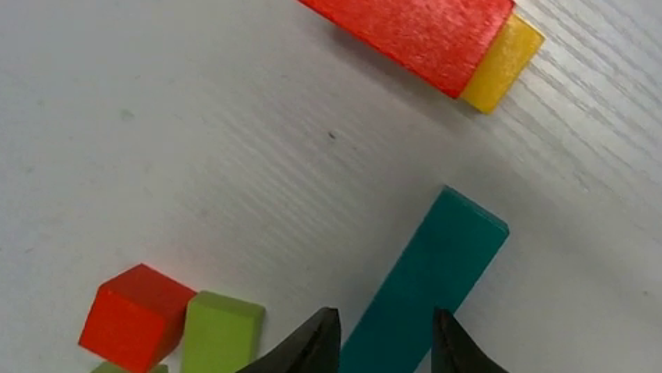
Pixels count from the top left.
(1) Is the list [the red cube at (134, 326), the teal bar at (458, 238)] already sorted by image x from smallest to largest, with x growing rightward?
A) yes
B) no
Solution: A
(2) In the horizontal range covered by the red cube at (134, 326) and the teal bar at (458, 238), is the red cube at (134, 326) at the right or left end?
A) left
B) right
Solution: A
